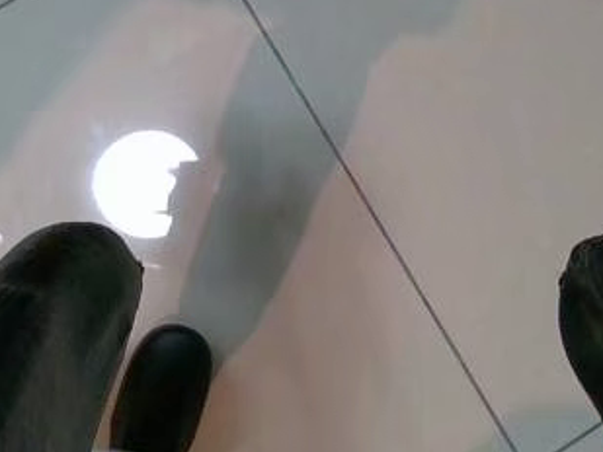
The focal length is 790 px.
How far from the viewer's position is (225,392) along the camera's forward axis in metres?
0.664

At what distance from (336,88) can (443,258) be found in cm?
17.4

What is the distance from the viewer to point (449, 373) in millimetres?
688

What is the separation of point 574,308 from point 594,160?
2.117ft

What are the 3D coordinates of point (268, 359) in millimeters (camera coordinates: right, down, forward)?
(-29, 113, 666)

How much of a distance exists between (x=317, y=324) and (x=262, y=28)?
10.08 inches

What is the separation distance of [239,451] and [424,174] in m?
0.285

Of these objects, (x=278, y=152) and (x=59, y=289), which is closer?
(x=59, y=289)

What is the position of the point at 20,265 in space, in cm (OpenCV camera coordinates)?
(-3.0, 0.4, 8.1)

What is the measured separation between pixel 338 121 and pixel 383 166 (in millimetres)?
55

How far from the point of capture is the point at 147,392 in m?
0.655

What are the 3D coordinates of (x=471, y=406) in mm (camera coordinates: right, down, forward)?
(147, 157, 691)

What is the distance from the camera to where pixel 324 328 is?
0.672 meters

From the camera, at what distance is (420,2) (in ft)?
2.192

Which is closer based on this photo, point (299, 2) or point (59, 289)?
point (59, 289)

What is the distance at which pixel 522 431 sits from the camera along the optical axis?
702 millimetres

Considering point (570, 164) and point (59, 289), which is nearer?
point (59, 289)

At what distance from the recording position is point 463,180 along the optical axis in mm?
685

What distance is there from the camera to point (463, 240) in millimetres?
688

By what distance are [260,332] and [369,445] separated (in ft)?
0.449

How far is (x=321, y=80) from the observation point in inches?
26.09
